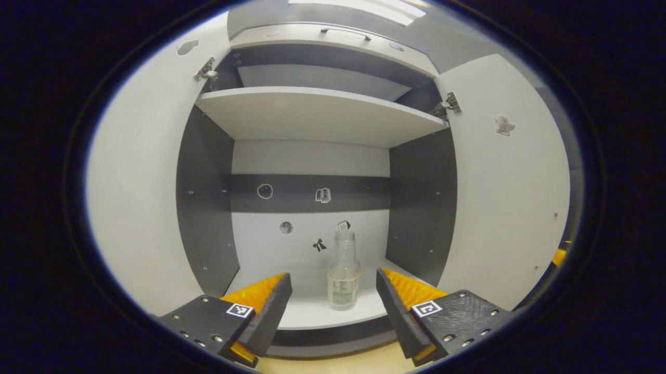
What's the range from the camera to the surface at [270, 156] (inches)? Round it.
~18 inches

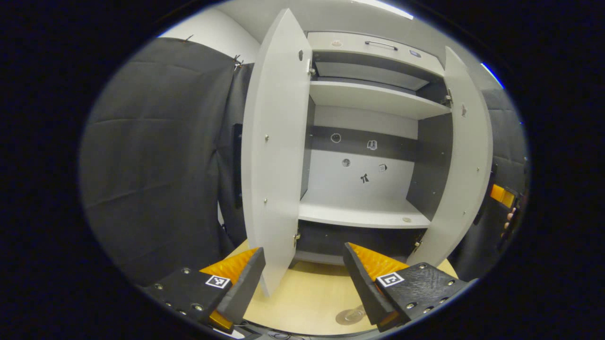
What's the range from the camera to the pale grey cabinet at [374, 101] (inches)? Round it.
~18 inches

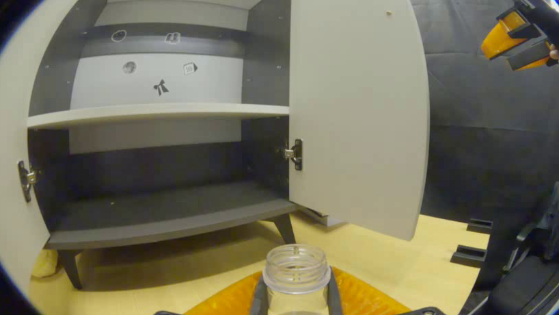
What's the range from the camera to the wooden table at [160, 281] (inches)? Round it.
~13 inches

